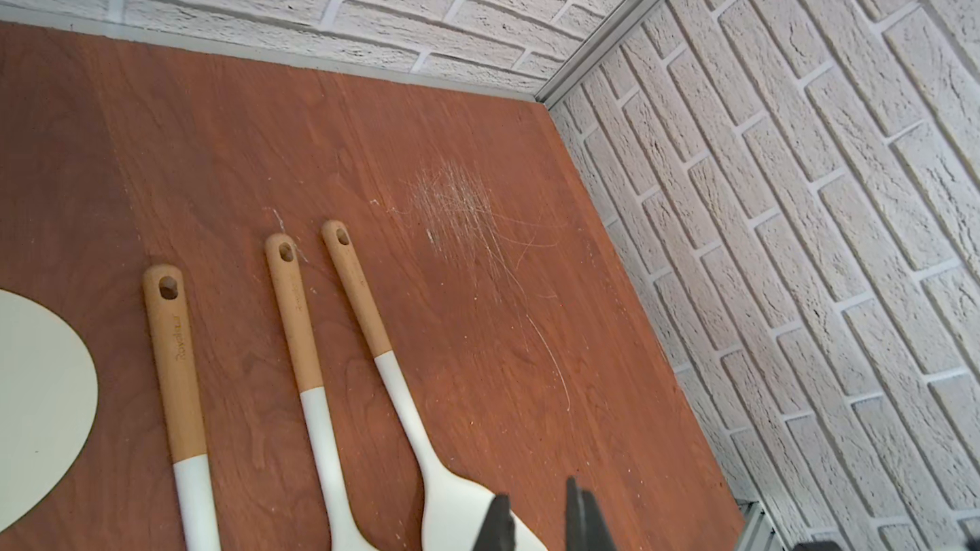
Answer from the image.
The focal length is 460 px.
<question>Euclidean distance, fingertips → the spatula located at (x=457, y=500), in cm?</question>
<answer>33.9 cm</answer>
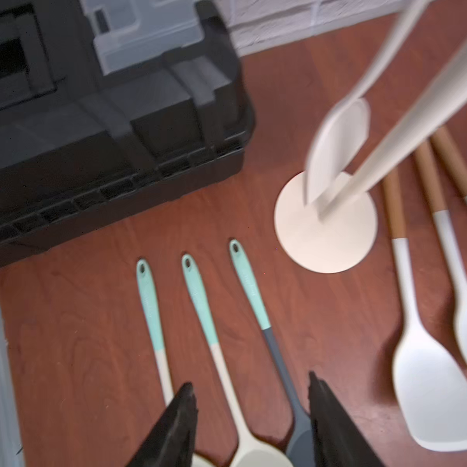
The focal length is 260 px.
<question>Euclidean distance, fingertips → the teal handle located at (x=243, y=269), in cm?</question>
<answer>25.2 cm</answer>
